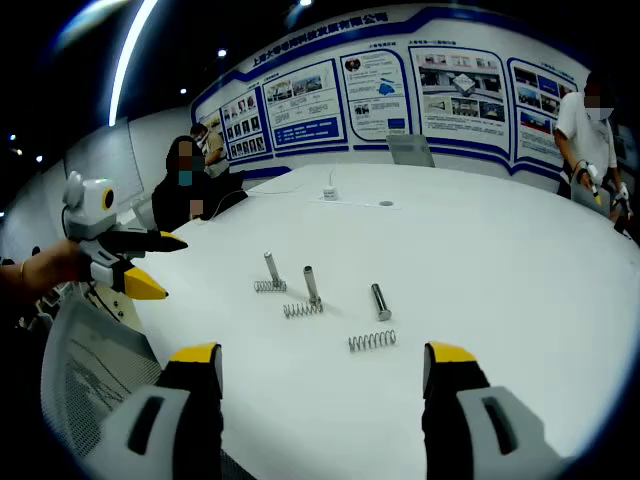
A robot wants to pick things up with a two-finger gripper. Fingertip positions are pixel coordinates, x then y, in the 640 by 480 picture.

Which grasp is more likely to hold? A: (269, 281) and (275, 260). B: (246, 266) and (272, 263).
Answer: A

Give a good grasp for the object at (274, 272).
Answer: [[262, 271], [283, 269]]

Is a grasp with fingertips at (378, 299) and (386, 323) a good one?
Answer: No

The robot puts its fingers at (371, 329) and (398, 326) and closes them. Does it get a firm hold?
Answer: No

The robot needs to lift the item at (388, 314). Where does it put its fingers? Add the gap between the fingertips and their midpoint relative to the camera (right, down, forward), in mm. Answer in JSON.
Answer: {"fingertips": [[367, 303], [391, 300]], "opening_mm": 32, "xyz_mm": [73, 72, 261]}

